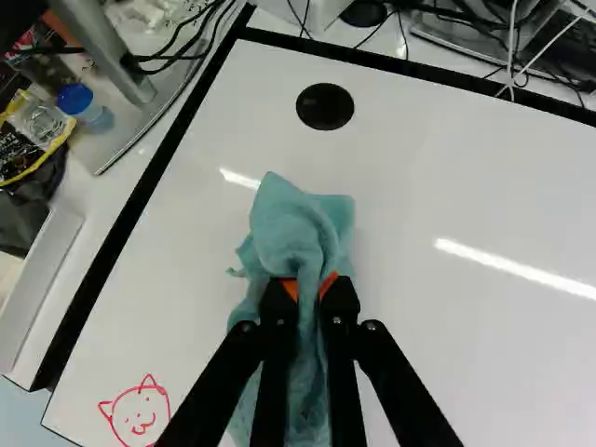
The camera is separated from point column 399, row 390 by 91 mm.
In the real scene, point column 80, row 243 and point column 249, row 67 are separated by 389 mm, point to point.
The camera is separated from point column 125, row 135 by 382 mm.
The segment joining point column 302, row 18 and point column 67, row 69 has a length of 465 mm.
